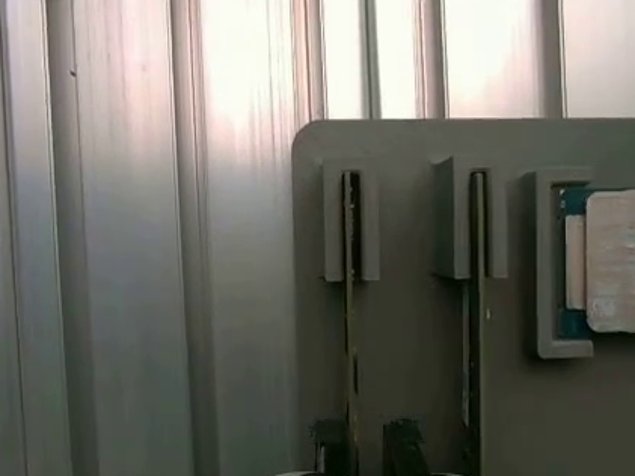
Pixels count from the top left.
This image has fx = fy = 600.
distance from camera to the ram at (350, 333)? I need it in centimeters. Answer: The range from the camera to the ram at (350, 333) is 17.6cm.
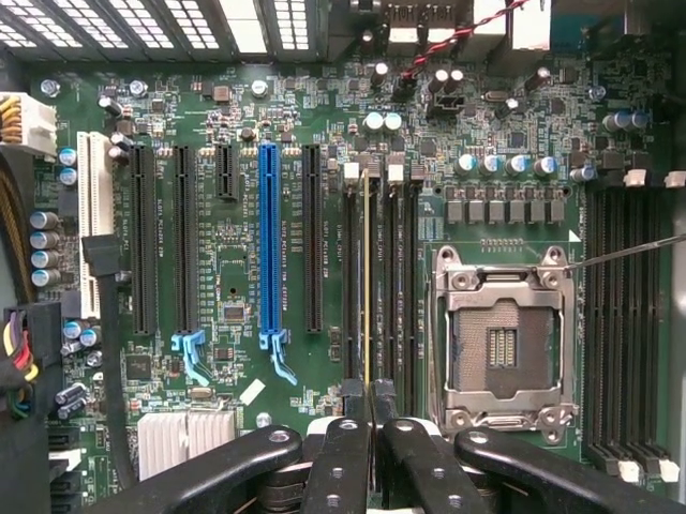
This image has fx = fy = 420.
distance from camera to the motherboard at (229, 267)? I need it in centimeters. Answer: The range from the camera to the motherboard at (229, 267) is 21.0cm.
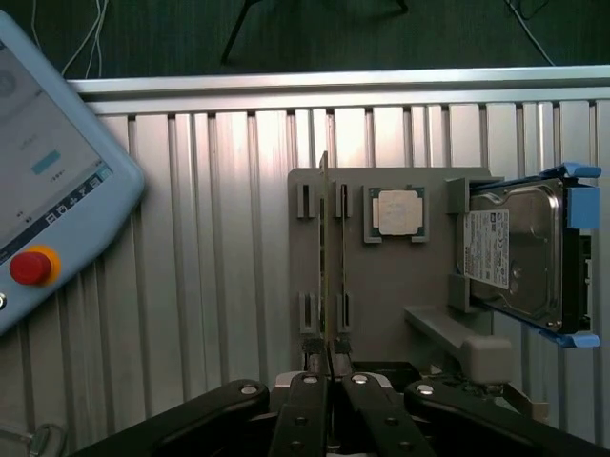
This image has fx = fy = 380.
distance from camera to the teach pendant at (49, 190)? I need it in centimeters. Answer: The range from the camera to the teach pendant at (49, 190) is 34.1cm.
